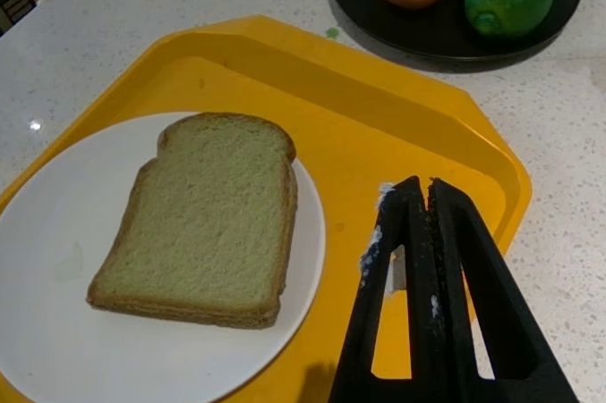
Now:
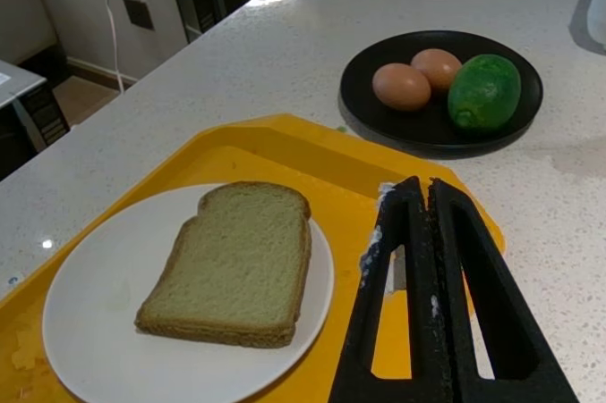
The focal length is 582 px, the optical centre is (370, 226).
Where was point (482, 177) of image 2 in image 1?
[505, 97]
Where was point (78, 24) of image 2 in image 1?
out of view
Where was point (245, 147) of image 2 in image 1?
[215, 59]
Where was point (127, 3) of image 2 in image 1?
out of view
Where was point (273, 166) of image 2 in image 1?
[250, 84]
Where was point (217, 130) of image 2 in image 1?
[179, 37]
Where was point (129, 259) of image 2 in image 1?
[78, 213]
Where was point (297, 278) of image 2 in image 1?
[281, 241]
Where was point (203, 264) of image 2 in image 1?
[166, 222]
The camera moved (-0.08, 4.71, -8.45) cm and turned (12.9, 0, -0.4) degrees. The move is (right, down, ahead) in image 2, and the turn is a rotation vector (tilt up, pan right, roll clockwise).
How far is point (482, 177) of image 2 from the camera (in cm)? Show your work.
Same point in image 1: (505, 97)
Lens distortion: small
Corrected for the turn = (505, 97) rotated by (-12.9, 0, 0.4) degrees = (502, 231)
Shift in y = 231 − 177 = 54 px
Pixels from centre = 231 − 226 = 5 px
Depth = (focal length × move down − pixels from centre × move ahead) ÷ shift = (582 × 4.71 − 5 × (-8.45)) ÷ 54 = (2741.22 − (-42.25)) ÷ 54 = 2783.47 ÷ 54 = 51.5 cm
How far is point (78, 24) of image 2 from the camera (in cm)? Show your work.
Same point in image 1: out of view, so can't triangulate
Estimated depth ≈ 198.2 cm
